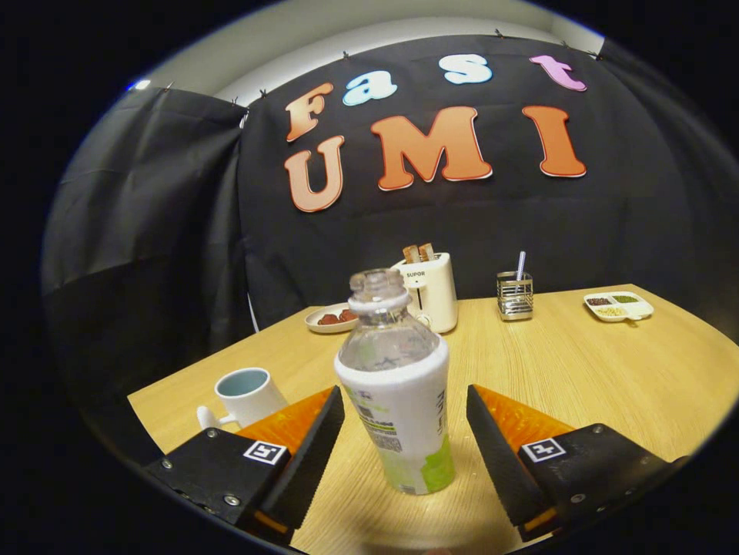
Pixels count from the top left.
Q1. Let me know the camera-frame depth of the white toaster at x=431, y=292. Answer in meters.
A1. 0.448 m

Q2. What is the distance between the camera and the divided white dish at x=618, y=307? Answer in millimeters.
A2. 330 mm

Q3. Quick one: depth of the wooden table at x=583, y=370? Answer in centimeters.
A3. 22.0 cm

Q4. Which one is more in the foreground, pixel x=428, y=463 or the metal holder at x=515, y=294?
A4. Pixel x=428, y=463

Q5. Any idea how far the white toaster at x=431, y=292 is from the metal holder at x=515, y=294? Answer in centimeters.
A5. 18.0 cm

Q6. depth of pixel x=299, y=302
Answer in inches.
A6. 39.4 in

